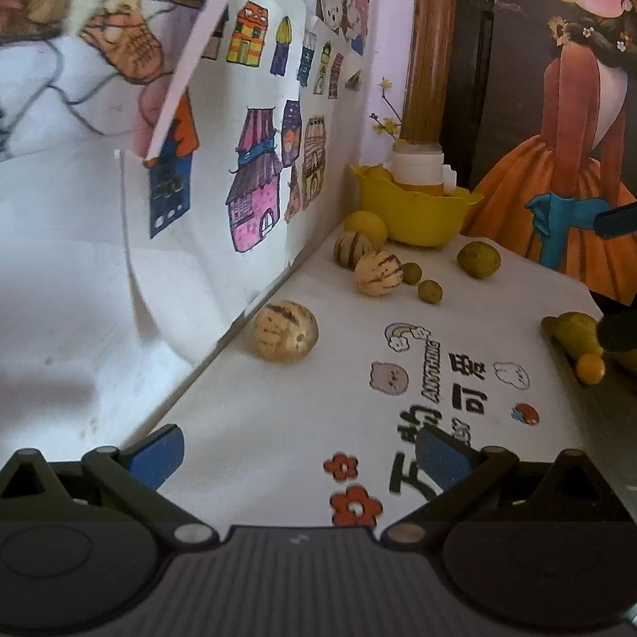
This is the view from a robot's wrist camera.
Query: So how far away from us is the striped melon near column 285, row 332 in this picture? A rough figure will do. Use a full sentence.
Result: The range from the camera to the striped melon near column 285, row 332 is 27 centimetres.
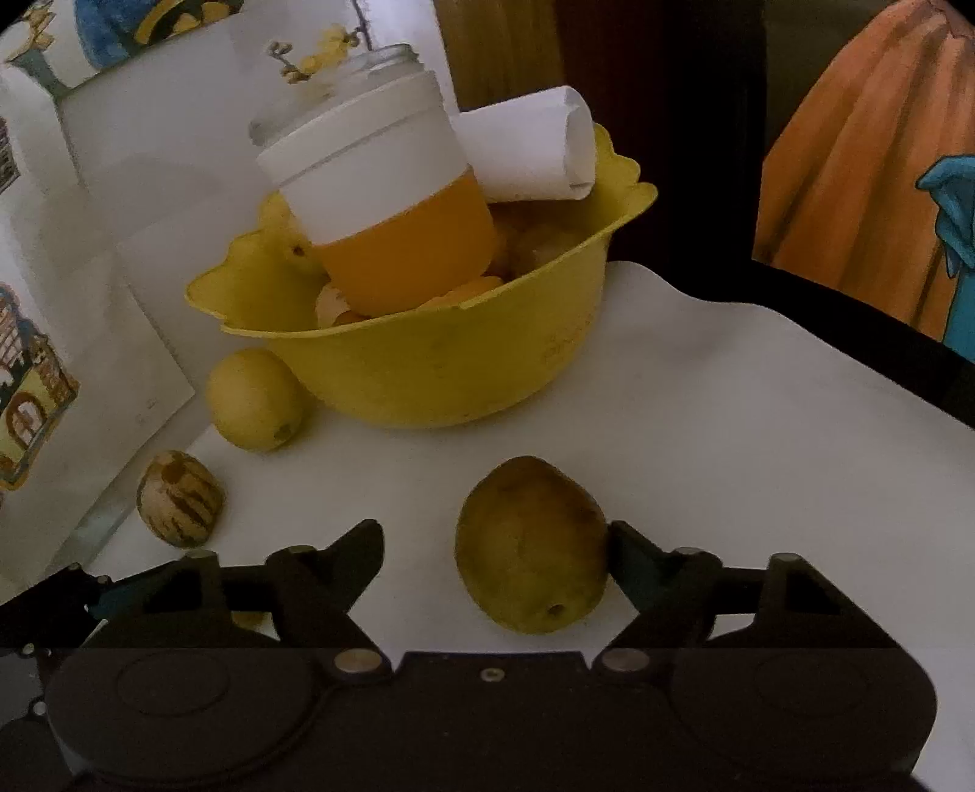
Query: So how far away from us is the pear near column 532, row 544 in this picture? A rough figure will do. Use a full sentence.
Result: The range from the camera to the pear near column 532, row 544 is 13 centimetres.
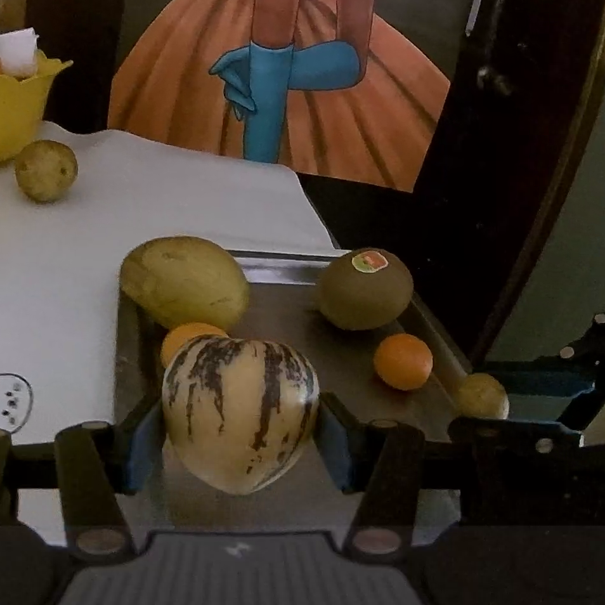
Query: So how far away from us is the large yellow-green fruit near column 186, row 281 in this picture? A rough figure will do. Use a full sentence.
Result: The range from the camera to the large yellow-green fruit near column 186, row 281 is 24 centimetres.
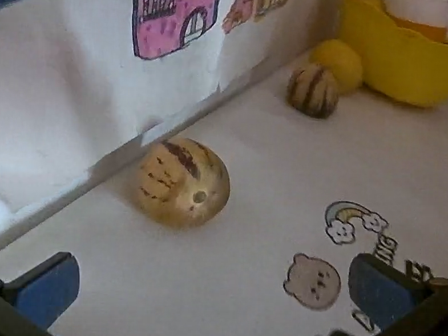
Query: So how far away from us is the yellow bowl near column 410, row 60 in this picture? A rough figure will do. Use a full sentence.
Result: The range from the camera to the yellow bowl near column 410, row 60 is 42 centimetres.
